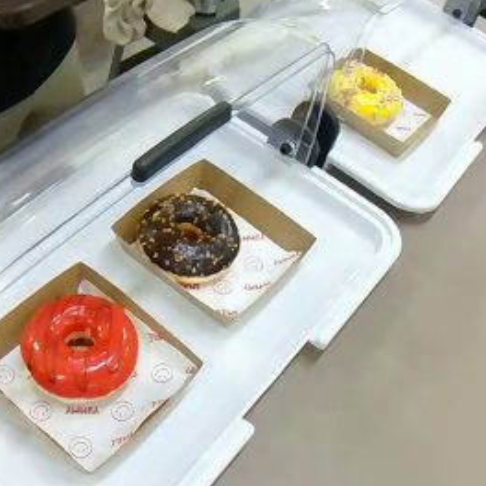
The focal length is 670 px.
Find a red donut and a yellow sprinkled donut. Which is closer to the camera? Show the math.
Red donut: at (80, 343), depth ≈ 51.2 cm
Yellow sprinkled donut: at (367, 91), depth ≈ 76.9 cm
Compare the depths: 51.2 < 76.9
Closer: red donut
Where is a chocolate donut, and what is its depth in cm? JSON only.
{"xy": [186, 234], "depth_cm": 59.2}
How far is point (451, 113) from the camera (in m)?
0.82
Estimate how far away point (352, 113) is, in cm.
74.0
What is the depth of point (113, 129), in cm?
42.3
